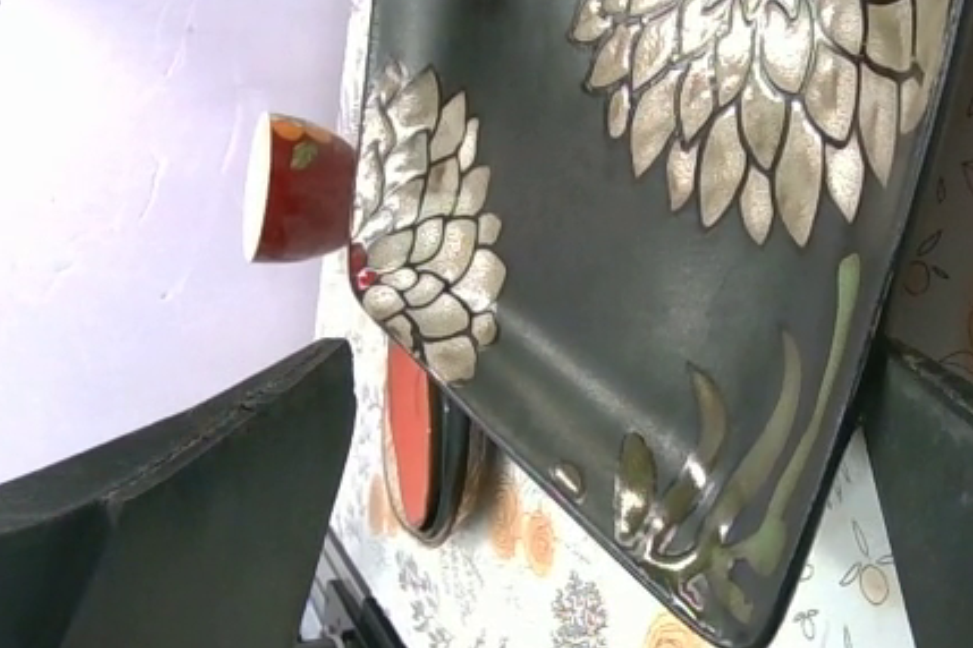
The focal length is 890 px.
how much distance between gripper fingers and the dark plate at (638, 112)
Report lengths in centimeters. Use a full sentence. The gap from the gripper tips to the dark plate at (638, 112) is around 6.9 cm.
